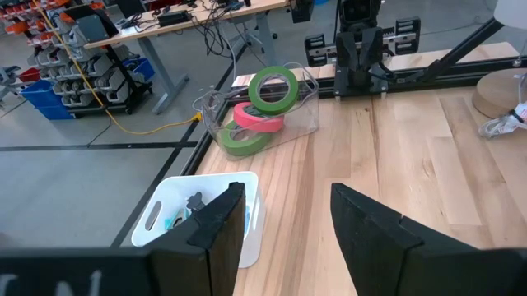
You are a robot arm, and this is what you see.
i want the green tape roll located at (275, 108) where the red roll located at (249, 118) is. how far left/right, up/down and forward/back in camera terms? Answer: Left by 2.3 inches, down by 1.1 inches, back by 0.7 inches
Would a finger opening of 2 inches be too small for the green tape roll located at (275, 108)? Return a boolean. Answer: True
